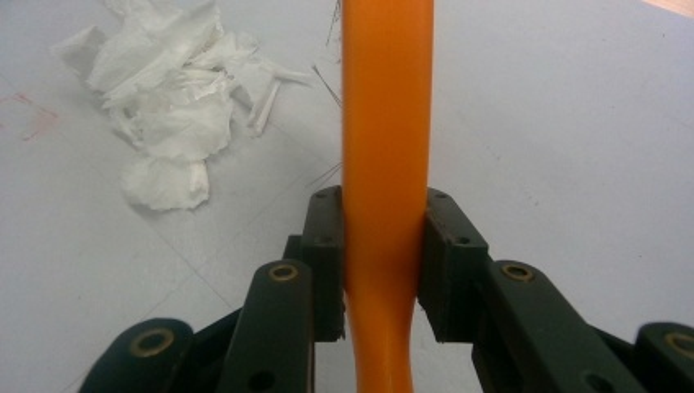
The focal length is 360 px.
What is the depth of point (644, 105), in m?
0.236
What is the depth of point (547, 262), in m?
0.181
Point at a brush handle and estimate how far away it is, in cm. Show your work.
Pixel: (387, 123)
Edges: (342, 196), (426, 196)
Span in the image = 426 - 342 = 84 px
Real span ≈ 2.1 cm
Distance from the camera = focal length · real span / span in the image = 360 · 2.1 / 84 = 9.0 cm
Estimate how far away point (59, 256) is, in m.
0.179
